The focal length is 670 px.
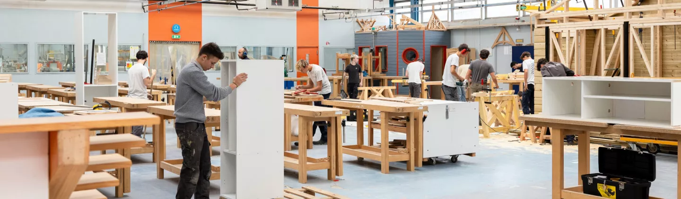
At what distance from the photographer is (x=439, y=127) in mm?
8445

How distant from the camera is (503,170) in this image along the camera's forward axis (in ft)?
27.1

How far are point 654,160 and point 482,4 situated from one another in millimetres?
14441

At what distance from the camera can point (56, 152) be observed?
2.56m

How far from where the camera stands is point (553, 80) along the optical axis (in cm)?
592

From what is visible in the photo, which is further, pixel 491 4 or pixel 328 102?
pixel 491 4

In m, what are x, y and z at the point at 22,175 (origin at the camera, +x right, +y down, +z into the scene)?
(-1.23, 0.30, 2.60)

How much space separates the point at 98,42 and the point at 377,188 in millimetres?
13511

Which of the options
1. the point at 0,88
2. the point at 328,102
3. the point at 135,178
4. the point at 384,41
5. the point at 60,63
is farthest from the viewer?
the point at 384,41

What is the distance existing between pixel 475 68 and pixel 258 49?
11.1 m

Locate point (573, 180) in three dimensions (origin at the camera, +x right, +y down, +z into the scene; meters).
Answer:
(2.62, 0.91, 7.54)

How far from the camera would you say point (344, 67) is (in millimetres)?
20984

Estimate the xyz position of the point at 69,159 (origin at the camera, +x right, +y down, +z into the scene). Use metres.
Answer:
(-1.00, 0.22, 2.47)

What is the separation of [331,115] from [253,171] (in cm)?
152

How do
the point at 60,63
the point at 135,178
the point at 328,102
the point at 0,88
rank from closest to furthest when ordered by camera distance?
the point at 0,88 → the point at 135,178 → the point at 328,102 → the point at 60,63

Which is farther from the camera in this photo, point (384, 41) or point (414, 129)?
point (384, 41)

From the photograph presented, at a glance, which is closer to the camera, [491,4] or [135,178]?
[135,178]

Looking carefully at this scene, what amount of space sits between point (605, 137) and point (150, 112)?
7.04 metres

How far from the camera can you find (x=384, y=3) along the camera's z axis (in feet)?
82.5

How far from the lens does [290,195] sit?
6.26 meters

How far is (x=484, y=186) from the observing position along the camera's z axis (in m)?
7.20

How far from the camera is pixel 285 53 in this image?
2233 centimetres

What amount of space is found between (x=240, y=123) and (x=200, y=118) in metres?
0.37
